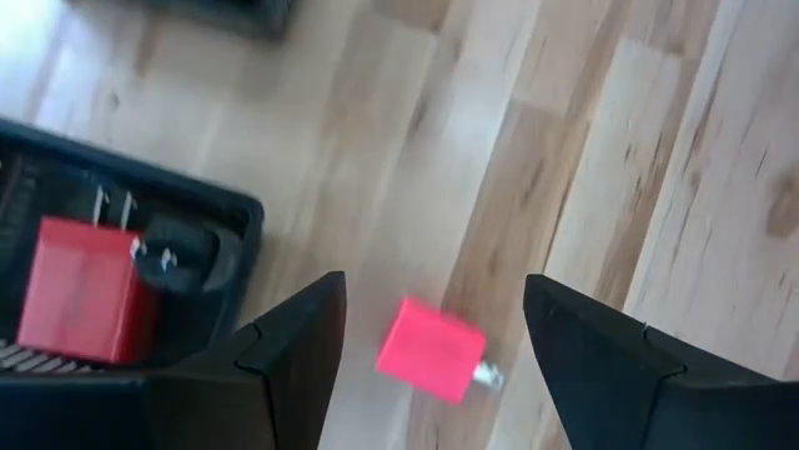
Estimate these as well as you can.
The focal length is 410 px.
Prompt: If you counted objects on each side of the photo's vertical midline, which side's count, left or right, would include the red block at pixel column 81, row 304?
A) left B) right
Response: A) left

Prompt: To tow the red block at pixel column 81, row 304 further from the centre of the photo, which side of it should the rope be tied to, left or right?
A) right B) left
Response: B) left

